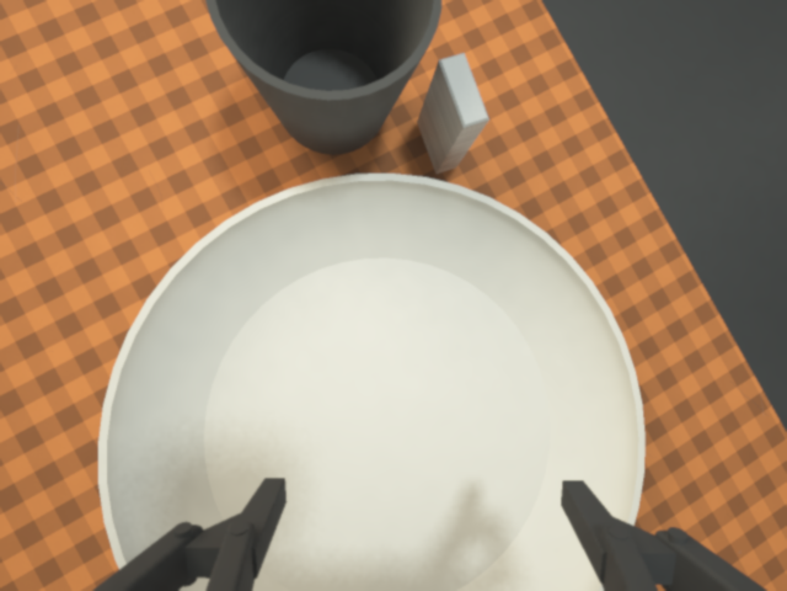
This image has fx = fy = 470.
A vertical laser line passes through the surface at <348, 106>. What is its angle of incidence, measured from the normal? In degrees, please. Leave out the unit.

81

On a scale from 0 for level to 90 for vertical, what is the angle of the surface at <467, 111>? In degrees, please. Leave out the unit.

1

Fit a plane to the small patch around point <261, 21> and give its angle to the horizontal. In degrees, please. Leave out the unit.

81

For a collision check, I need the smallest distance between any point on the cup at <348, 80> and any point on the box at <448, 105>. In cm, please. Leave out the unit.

0.8

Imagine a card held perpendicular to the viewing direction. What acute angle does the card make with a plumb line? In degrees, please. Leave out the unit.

83

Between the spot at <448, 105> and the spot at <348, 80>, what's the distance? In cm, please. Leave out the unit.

6.6

